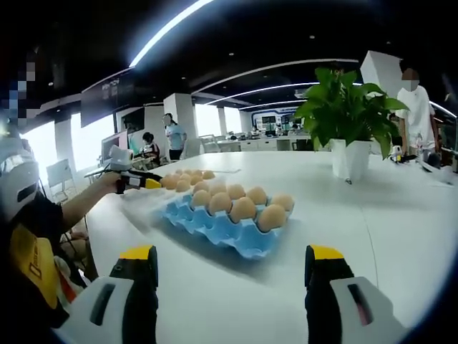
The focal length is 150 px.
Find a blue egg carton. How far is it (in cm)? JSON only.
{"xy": [253, 244], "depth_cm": 18.9}
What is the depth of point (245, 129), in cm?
552.5
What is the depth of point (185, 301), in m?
0.119
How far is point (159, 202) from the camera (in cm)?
32.0
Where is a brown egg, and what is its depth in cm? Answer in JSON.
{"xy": [244, 208], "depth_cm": 22.3}
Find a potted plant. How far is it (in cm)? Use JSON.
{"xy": [346, 114], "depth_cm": 29.3}
